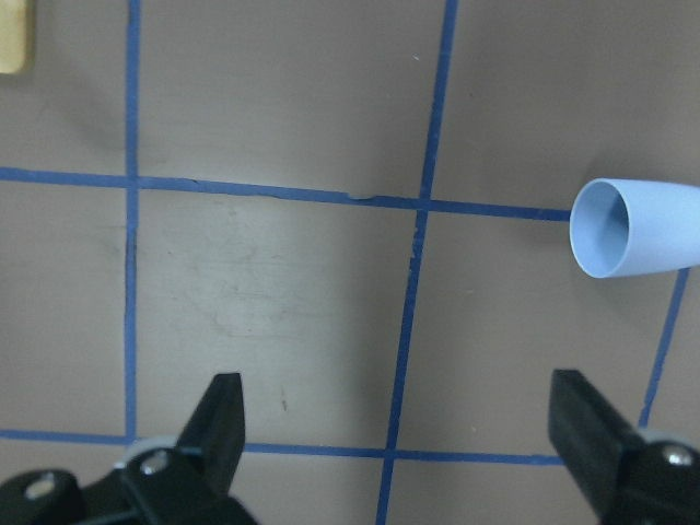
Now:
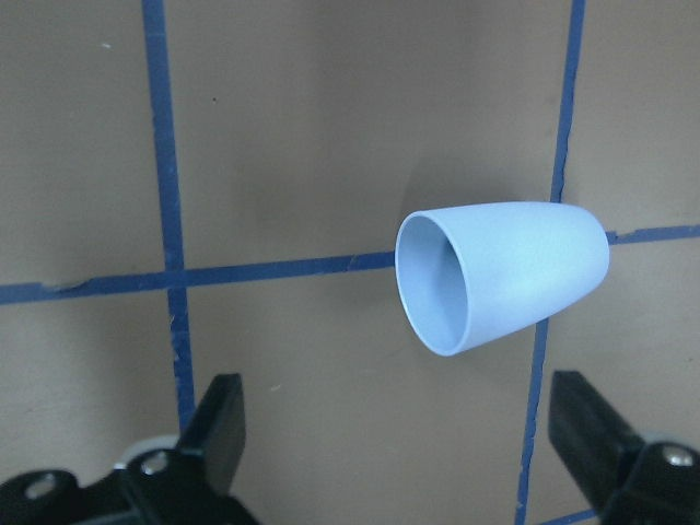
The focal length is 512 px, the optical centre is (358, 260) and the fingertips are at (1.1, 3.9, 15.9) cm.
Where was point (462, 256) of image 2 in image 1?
[630, 211]
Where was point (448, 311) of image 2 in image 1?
[608, 250]
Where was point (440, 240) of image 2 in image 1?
[612, 200]
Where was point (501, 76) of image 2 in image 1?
[671, 94]
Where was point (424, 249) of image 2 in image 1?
[598, 206]
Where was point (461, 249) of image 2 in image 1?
[630, 206]
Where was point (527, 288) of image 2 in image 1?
[679, 241]
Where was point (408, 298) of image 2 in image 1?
[576, 239]
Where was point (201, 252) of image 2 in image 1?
[443, 189]
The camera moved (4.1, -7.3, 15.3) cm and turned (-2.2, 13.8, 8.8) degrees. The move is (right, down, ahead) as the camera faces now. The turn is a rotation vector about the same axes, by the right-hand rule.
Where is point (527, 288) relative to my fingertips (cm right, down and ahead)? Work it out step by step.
Same point in image 1: (679, 241)
Lens distortion: small
Corrected for the turn = (679, 241) rotated by (2.2, -13.8, -8.8) degrees = (521, 189)
Parallax in y = 189 - 288 = -99 px
Pixels from centre = 189 - 260 = -71 px
Depth = (focal length * move down - pixels from centre * move ahead) / parallax = (512 * (-7.3) - (-71) * 15.3) / (-99) = (-3737.6 - (-1086.3)) / (-99) = -2651.3 / (-99) = 26.8 cm
Right of the camera = (x - centre x) * depth / focal length = (527 - 358) * 26.8 / 512 = 8.8 cm
Down from the camera = (y - centre y) * depth / focal length = (288 - 260) * 26.8 / 512 = 1.5 cm
Offset = (right, down, depth) - fingertips = (8.8, 1.5, 26.8) - (1.1, 3.9, 15.9) = (7.7, -2.4, 10.9) cm
If I closed now, would that point be between the fingertips? no
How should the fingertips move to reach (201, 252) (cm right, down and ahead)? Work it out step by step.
Same point in image 1: (443, 189)
Lens distortion: small
Corrected for the turn = (443, 189) rotated by (2.2, -13.8, -8.8) degrees = (306, 167)
Parallax in x = 306 - 201 = 105 px
Pixels from centre = 306 - 358 = -52 px
Depth = (focal length * move right - pixels from centre * move ahead) / parallax = (512 * 4.1 - (-52) * 15.3) / 105 = (2099.2 - (-795.6)) / 105 = 2894.8 / 105 = 27.6 cm
Right of the camera = (x - centre x) * depth / focal length = (201 - 358) * 27.6 / 512 = -8.5 cm
Down from the camera = (y - centre y) * depth / focal length = (252 - 260) * 27.6 / 512 = -0.4 cm
Offset = (right, down, depth) - fingertips = (-8.5, -0.4, 27.6) - (1.1, 3.9, 15.9) = (-9.6, -4.3, 11.7) cm
If I closed now, would that point be between the fingertips? no
